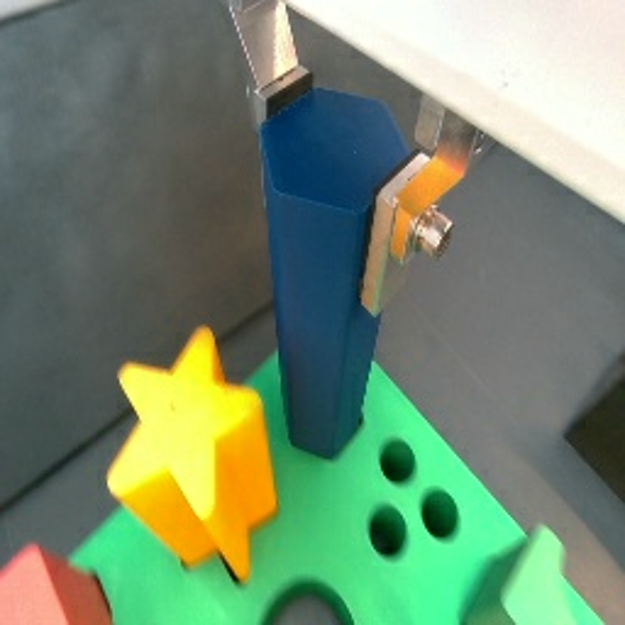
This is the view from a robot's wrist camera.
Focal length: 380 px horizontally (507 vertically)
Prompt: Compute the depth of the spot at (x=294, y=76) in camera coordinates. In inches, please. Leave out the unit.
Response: 5.6

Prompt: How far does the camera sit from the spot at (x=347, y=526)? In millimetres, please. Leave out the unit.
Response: 215

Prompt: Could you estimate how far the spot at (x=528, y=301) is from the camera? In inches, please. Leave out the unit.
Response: 13.8

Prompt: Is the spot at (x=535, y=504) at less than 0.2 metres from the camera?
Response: No.

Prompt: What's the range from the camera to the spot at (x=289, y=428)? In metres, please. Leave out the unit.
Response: 0.226

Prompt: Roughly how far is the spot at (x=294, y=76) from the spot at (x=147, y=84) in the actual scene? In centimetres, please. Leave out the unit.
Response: 18.5

